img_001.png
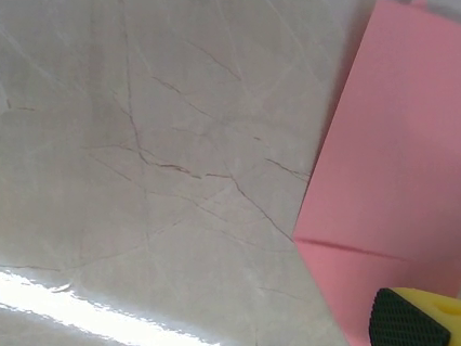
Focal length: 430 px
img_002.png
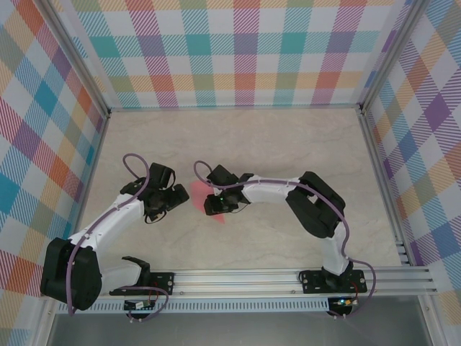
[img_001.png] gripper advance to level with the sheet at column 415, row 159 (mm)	92
